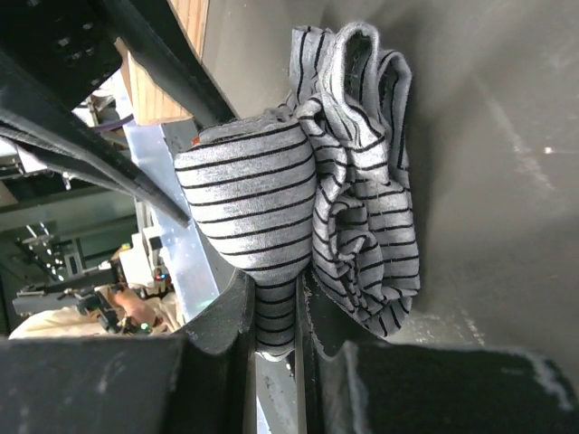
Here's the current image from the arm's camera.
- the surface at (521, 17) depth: 0.07 metres
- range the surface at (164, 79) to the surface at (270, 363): 0.24 metres
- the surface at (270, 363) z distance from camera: 0.30 metres
